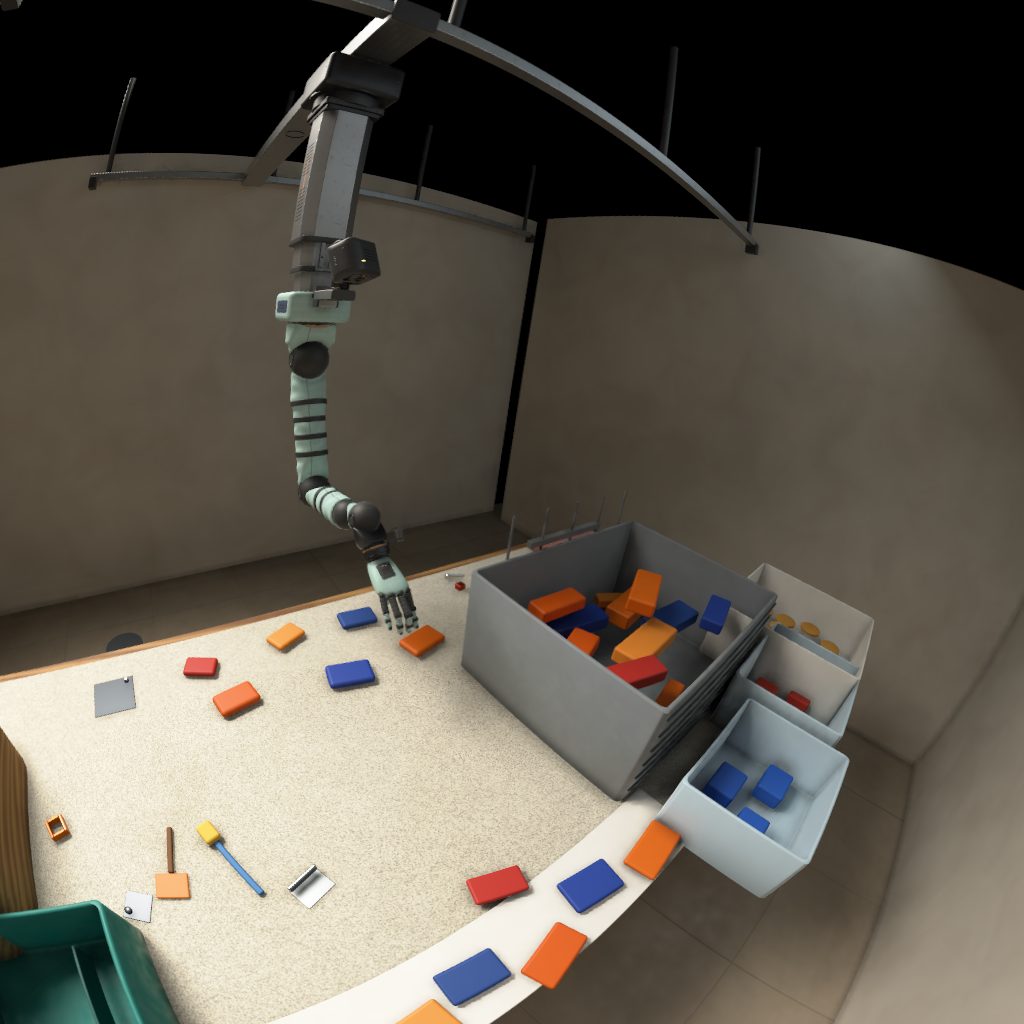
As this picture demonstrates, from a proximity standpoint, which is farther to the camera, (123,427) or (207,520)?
(207,520)

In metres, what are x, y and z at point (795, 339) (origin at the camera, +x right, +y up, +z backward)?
(1.528, 0.930, -2.018)

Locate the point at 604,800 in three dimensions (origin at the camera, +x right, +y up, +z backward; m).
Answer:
(0.212, -0.662, -0.892)

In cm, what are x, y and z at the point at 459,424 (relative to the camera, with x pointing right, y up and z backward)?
(-41.9, 69.8, -359.2)

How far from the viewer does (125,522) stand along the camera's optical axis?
2.080 meters

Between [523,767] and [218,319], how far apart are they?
264.8 centimetres

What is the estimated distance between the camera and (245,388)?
2360 mm

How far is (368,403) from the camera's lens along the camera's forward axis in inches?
117.48

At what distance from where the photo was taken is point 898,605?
178.3 centimetres

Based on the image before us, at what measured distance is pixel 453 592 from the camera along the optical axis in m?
1.609

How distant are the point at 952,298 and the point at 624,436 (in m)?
2.244

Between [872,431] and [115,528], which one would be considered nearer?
[872,431]

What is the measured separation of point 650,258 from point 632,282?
0.689ft

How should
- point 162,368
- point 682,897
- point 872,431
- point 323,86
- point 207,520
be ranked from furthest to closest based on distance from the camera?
point 207,520
point 162,368
point 872,431
point 682,897
point 323,86

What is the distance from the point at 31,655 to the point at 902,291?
16.334 ft

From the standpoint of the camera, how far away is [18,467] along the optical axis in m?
1.470

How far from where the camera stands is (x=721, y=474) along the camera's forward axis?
2.514 meters

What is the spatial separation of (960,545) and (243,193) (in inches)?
167.10

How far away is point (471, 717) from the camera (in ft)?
3.576

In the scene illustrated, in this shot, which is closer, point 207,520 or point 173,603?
point 173,603

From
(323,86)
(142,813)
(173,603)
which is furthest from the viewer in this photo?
(173,603)

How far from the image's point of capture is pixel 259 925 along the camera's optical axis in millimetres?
482

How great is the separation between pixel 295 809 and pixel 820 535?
2.581 meters
